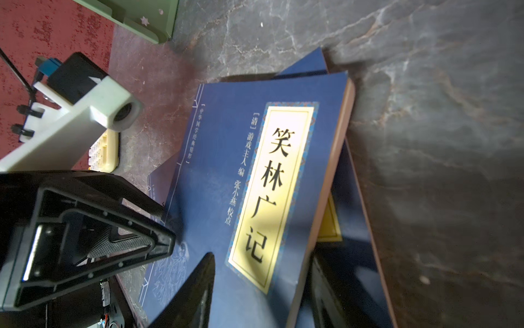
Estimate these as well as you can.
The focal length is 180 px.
Is the pointing axis of your fingers within 0.01 metres of the blue book seen at 248,196?
No.

How far must the end effector move forward until its tips are level with the blue book seen at 248,196 (m)? Number only.
0.028

How much should the hand move in the plane normal to the approach direction to point right at the yellow title label seen at 253,254 (m)? Number only. Count right and down as positive.
-0.003, 0.000

how far till the fingertips are even with the yellow title label seen at 253,254
In m, please. Number only.
0.006

